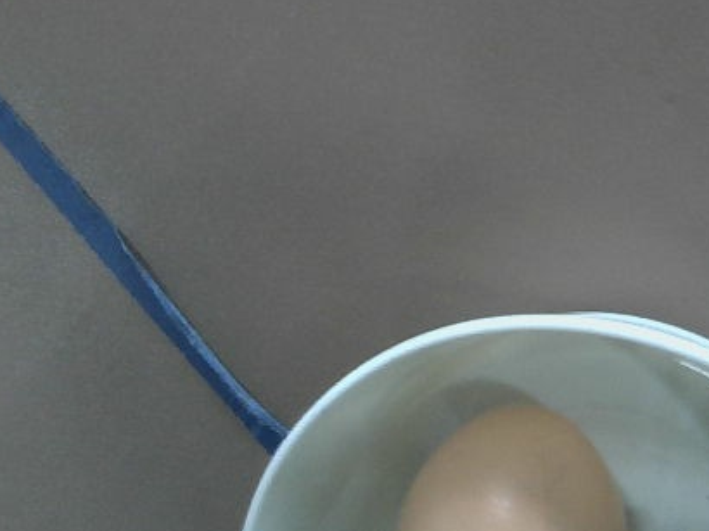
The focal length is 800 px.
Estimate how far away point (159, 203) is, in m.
0.204
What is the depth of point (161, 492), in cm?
20.9
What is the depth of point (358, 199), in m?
0.185
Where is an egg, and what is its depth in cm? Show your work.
Pixel: (512, 488)
Edge pixels: (415, 477), (613, 477)
Size in the image = 613 - 415 = 198 px
Real size: about 3.9 cm
Depth = focal length * real size / size in the image = 800 * 3.9 / 198 = 15.8 cm
